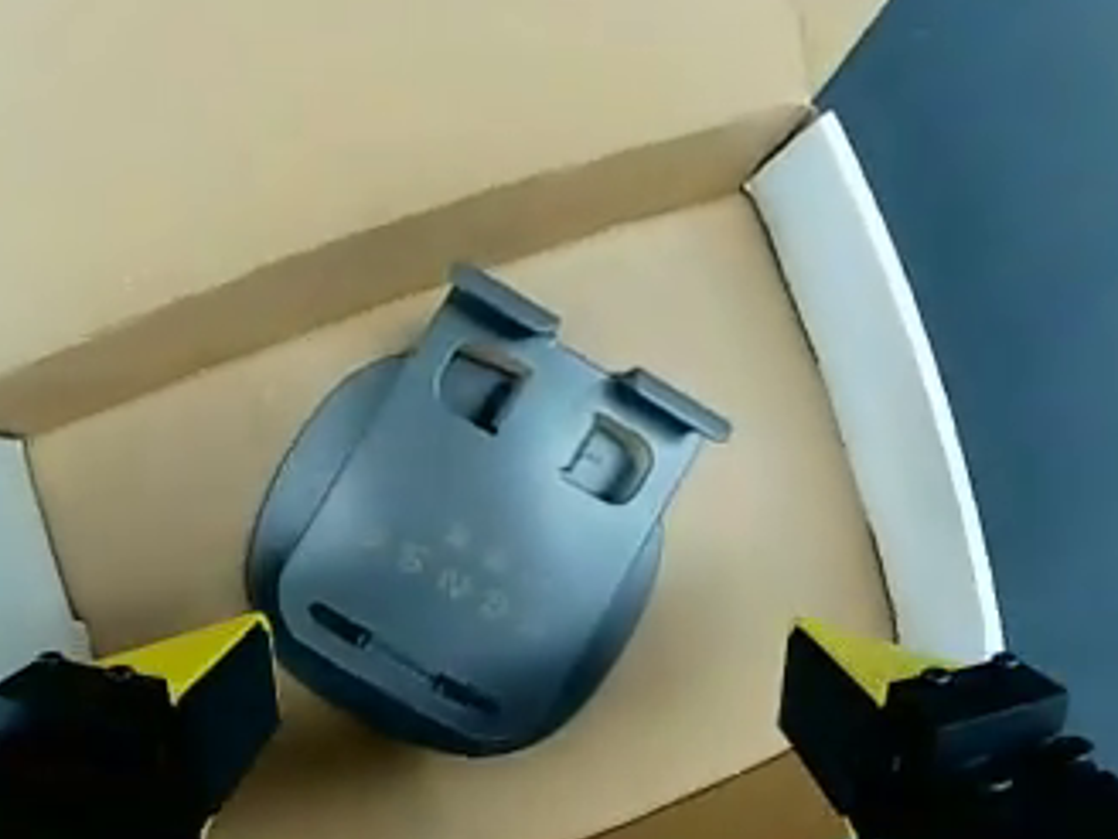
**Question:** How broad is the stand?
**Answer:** 3.2 in

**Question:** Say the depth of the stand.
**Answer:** 5.1 in

